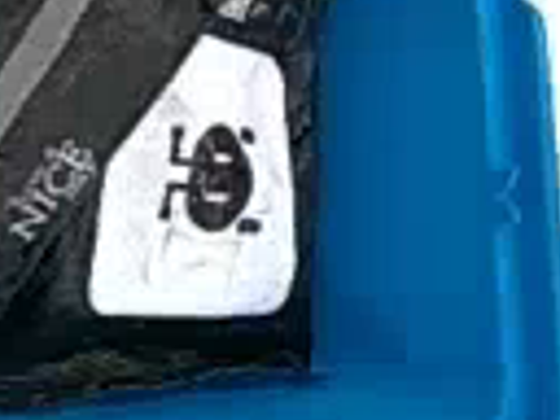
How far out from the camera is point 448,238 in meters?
0.25

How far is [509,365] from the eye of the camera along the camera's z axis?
0.787 ft

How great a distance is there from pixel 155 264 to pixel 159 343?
20 mm

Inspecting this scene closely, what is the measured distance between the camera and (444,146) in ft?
0.82

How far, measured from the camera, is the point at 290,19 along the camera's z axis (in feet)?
0.84

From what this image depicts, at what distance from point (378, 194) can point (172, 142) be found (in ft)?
0.20

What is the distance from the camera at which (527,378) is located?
9.43 inches

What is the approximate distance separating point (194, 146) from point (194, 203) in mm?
14

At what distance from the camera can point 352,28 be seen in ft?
0.88

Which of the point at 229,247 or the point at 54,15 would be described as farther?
the point at 229,247

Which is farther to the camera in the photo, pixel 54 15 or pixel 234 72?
pixel 234 72

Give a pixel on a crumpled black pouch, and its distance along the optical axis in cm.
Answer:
(37,63), 17.7 cm

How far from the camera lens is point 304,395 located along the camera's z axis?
25.1cm

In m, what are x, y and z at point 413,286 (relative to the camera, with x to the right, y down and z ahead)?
(0.034, 0.019, 0.258)

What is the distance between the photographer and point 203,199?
242 mm

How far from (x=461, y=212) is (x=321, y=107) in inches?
2.07

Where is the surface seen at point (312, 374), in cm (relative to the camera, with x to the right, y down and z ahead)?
(0.8, 4.5, 27.3)
